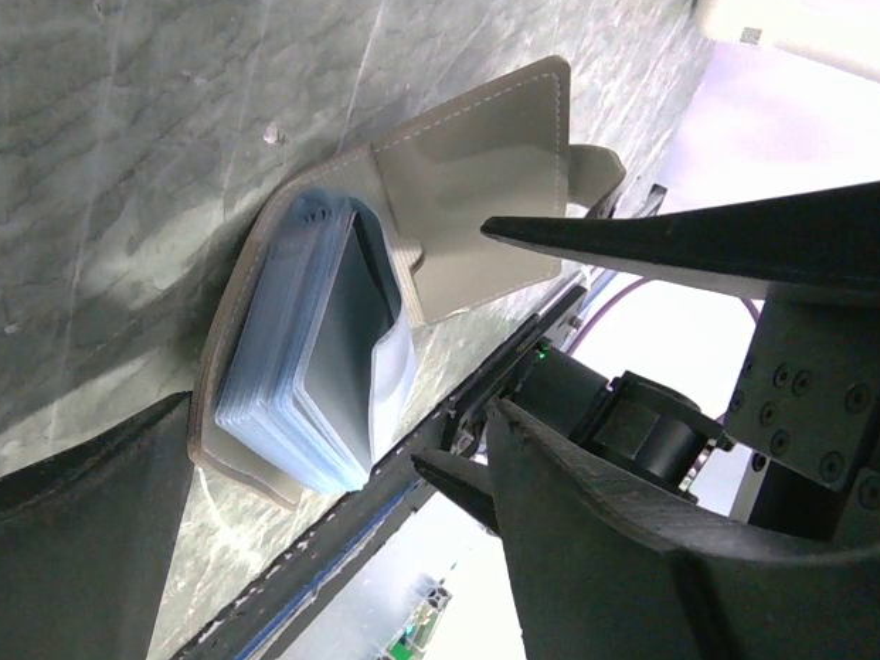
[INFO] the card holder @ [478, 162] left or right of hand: Right.
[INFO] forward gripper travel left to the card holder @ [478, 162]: 7 cm.
